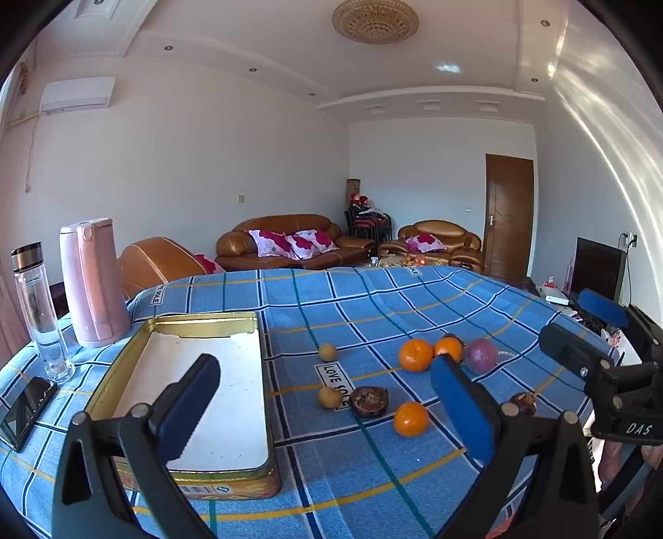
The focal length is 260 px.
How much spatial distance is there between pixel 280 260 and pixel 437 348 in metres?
2.258

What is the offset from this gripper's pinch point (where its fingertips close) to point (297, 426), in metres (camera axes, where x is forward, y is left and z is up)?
(0.101, 0.027, -0.113)

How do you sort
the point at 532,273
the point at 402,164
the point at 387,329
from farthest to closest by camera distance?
the point at 402,164
the point at 532,273
the point at 387,329

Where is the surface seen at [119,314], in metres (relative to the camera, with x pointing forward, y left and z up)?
(0.374, 0.399, -0.060)

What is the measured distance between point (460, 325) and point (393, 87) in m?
3.913

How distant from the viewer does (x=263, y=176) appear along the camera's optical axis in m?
3.058

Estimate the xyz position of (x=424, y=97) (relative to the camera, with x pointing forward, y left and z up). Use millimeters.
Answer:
(2811, -1506, 2789)

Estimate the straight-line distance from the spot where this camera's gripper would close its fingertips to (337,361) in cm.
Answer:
23.6

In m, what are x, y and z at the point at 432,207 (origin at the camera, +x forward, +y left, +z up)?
(3.933, -1.854, 1.306)

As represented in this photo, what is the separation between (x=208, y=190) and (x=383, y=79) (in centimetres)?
280.6

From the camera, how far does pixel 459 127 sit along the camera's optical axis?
3290 mm

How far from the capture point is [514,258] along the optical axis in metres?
3.375

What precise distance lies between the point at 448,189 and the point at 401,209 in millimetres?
951

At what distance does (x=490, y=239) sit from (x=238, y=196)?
12.855ft

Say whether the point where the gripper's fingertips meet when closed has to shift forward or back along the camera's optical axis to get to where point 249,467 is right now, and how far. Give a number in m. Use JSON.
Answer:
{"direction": "forward", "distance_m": 0.042}

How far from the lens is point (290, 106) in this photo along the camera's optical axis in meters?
3.114

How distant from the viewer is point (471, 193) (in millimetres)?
3515

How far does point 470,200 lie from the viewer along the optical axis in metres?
3.553

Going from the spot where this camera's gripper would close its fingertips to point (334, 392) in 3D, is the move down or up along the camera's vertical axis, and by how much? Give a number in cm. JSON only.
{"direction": "down", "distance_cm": 8.4}

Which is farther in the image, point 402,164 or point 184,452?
point 402,164

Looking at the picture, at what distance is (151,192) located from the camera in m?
1.951

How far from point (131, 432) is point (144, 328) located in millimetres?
361

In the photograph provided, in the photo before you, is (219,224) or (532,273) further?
(532,273)

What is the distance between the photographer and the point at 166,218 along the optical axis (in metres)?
2.149

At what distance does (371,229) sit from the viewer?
4035 mm

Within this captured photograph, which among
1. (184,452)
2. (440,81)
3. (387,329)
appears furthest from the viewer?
(440,81)

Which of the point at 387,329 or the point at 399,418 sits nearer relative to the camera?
the point at 399,418
